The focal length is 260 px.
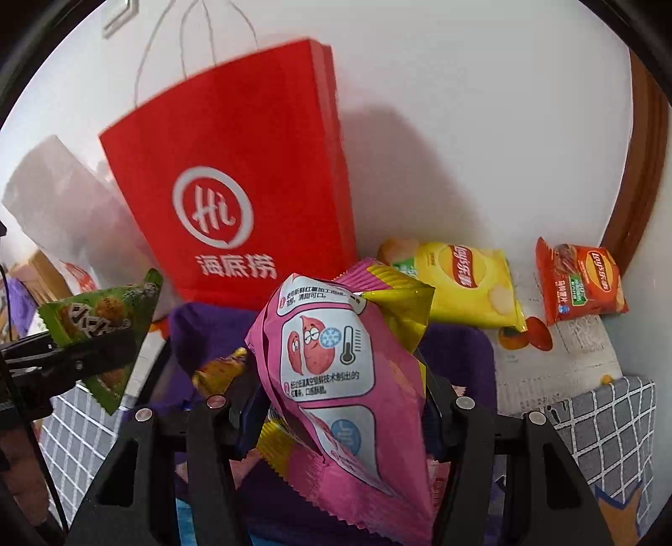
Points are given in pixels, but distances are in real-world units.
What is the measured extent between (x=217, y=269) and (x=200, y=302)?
6.9 cm

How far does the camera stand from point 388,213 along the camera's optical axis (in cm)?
32.7

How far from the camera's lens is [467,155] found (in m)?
0.259

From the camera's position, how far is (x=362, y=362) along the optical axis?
69 millimetres

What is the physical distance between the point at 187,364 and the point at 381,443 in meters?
0.263

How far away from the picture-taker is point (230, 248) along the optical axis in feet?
0.750

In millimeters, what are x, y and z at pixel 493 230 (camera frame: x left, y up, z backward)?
(-217, 79, -318)

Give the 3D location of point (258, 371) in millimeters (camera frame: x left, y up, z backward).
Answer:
(29, -30, -84)

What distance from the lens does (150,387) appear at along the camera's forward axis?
0.703 ft

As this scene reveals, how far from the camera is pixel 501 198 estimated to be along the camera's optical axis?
0.286m

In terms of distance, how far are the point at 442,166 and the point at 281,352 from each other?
295mm

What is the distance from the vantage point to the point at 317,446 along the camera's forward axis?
0.228 ft

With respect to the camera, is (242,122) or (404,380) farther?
(242,122)

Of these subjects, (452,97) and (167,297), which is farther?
(167,297)

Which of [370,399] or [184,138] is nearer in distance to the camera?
[370,399]

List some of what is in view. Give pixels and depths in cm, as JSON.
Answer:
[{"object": "pink packet", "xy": [336, 378], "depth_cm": 6.7}]

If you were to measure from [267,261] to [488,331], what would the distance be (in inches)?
9.89

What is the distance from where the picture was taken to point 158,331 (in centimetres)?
30.4
